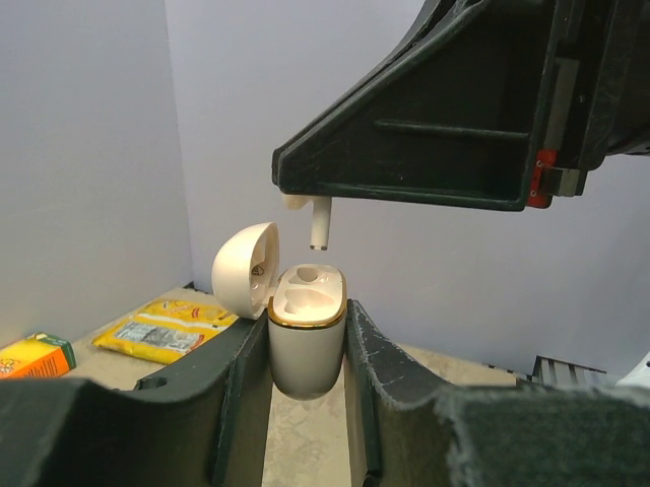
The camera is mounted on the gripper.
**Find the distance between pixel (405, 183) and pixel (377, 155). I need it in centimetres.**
1.3cm

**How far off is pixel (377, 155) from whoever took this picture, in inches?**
Pixel (377, 155) sits about 5.0in away.

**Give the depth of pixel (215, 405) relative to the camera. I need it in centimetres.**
Somewhere near 6.2cm.

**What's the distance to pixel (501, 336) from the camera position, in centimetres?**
It's 67.2cm away.

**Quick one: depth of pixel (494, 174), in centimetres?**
13.3cm, roughly.

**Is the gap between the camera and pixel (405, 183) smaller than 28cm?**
yes

